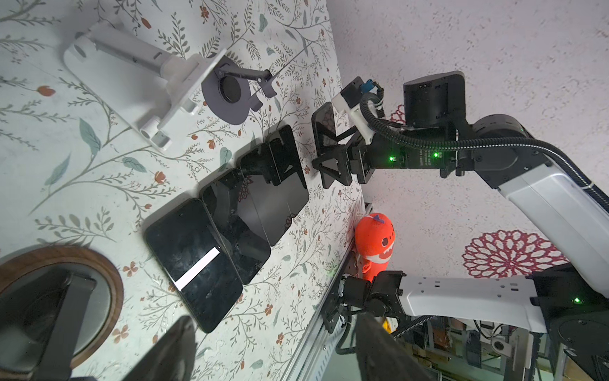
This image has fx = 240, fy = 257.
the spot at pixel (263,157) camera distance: 356mm
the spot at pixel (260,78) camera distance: 275mm
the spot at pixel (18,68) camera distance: 149mm
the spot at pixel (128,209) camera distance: 208mm
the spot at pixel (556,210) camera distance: 320mm
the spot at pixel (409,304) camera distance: 484mm
